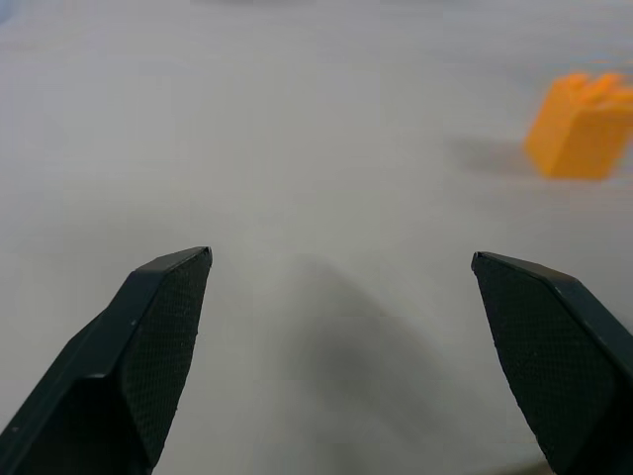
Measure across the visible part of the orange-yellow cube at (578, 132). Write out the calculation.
True span ≈ 5.2 cm
Edge pixels: (578, 73), (578, 178)
Span in the image = 178 - 73 = 105 px
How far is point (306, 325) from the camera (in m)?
0.122
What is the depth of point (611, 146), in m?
0.177
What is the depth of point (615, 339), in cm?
6.1
